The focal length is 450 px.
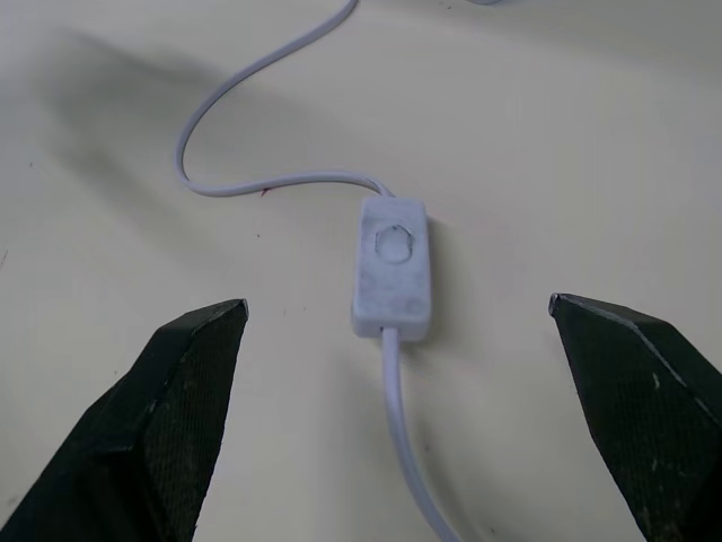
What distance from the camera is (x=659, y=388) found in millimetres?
67

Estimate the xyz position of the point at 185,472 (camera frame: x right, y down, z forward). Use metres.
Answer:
(-0.026, 0.031, 0.067)

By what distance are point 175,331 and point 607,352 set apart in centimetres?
7.6

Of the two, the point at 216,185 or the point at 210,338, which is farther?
the point at 216,185

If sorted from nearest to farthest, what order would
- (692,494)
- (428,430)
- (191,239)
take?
(692,494) → (428,430) → (191,239)

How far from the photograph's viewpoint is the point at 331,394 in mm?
150

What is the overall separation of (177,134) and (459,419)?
0.709 feet

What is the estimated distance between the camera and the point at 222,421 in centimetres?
8.5

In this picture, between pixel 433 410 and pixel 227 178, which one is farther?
pixel 227 178

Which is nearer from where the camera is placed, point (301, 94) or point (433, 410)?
point (433, 410)

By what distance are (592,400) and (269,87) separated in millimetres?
236

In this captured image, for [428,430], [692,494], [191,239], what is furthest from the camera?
[191,239]

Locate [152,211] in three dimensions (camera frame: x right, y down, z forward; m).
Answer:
(-0.103, -0.030, 0.226)

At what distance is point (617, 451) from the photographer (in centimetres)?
7.6

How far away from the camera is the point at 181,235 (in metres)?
0.213

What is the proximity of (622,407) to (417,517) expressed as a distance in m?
0.073

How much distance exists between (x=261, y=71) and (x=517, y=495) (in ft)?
0.831

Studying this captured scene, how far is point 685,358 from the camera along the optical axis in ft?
0.218

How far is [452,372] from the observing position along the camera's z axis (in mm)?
146

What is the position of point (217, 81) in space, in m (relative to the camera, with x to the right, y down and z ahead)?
(-0.084, -0.115, 0.270)

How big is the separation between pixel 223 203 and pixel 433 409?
140mm

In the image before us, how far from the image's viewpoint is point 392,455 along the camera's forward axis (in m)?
0.136

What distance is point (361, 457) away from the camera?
0.449 feet
